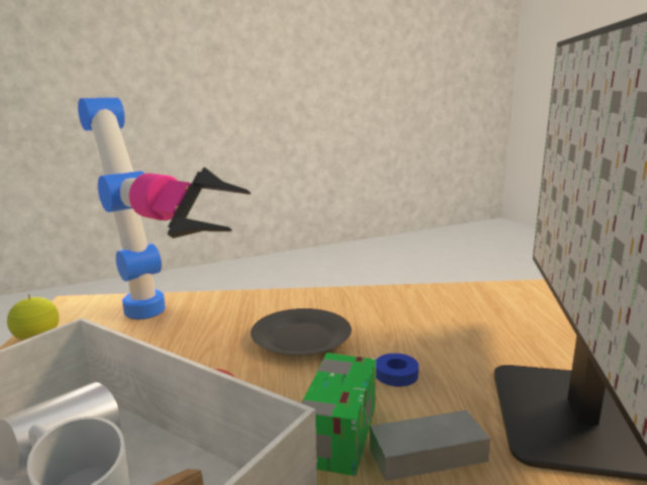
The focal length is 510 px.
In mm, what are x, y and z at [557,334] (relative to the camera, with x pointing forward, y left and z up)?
(903, -416, -164)

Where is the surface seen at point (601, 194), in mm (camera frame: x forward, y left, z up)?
(576, -314, 54)

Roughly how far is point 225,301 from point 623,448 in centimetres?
73.5

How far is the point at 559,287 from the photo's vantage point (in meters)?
0.73

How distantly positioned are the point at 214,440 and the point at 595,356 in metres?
0.45

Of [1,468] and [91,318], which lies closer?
[1,468]

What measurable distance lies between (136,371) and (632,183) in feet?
2.01

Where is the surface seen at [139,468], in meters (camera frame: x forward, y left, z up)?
(0.596, 0.216, -0.265)

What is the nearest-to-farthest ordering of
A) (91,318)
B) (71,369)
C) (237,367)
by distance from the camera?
(71,369) < (237,367) < (91,318)

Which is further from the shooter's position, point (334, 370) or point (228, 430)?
point (334, 370)

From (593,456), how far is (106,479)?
53.0cm

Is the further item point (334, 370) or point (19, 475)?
point (334, 370)

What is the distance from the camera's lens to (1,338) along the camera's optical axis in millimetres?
2369

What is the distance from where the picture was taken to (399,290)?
1.11 metres

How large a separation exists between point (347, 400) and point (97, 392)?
0.29 meters

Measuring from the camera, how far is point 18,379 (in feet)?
2.14

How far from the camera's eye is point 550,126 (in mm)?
832

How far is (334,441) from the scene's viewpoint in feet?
1.89

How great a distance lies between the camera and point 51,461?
48.7 cm

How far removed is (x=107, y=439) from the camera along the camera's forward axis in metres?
0.50

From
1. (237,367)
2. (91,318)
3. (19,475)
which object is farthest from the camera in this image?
(91,318)

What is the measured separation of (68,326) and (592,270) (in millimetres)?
677

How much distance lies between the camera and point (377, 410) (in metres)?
0.70
